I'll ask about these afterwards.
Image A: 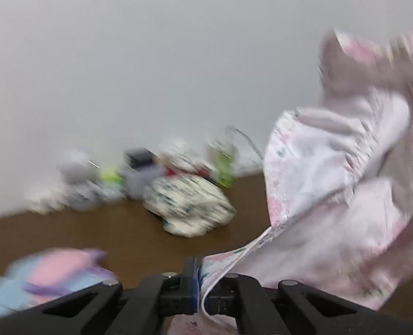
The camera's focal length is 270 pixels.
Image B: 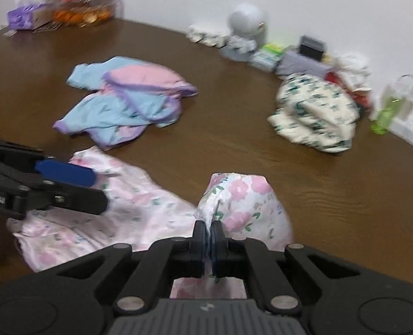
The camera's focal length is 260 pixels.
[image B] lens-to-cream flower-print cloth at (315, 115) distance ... 36 centimetres
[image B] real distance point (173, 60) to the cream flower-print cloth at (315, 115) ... 33 centimetres
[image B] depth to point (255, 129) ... 40 centimetres
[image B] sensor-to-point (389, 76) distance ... 47 centimetres
